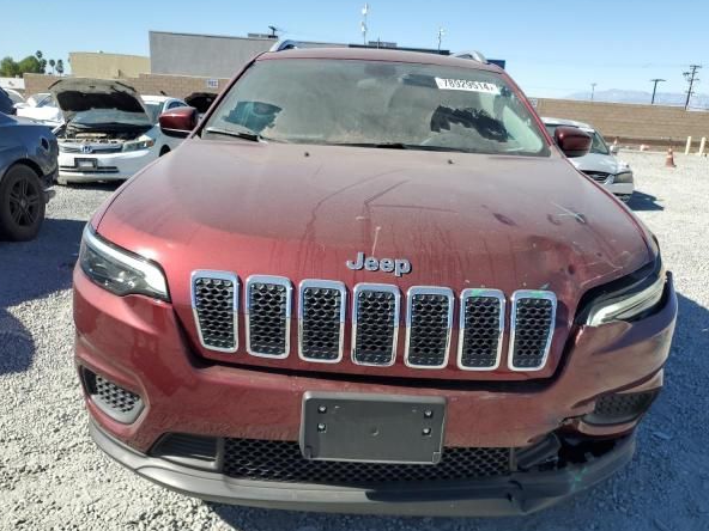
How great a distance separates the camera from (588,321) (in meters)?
1.82

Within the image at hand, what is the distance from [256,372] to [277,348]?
101mm

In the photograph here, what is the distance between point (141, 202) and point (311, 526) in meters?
1.37

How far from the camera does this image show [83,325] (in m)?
1.94

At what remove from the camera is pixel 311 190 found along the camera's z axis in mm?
2171

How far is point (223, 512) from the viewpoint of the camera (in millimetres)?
2288

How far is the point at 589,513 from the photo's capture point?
2375 millimetres

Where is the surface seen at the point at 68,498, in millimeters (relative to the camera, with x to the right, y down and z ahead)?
(-1119, 913, 2310)

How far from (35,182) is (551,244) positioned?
19.3 feet

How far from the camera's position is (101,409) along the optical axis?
1.98m

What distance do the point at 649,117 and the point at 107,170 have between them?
36297 millimetres

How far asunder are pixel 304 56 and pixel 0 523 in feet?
9.05

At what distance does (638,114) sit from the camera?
36.7m

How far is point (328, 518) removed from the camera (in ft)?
7.50

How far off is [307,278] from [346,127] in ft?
5.09

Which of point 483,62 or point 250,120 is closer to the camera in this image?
point 250,120

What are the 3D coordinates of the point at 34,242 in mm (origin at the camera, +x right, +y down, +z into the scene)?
(-3304, -240, 6108)

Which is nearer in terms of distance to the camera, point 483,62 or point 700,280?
point 483,62

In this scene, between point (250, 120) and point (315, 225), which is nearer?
point (315, 225)

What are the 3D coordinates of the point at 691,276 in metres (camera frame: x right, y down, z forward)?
(3.44, 0.12, 5.92)

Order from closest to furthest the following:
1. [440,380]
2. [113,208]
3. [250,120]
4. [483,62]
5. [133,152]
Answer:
[440,380]
[113,208]
[250,120]
[483,62]
[133,152]

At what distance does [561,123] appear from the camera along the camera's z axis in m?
11.1

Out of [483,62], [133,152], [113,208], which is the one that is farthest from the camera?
[133,152]
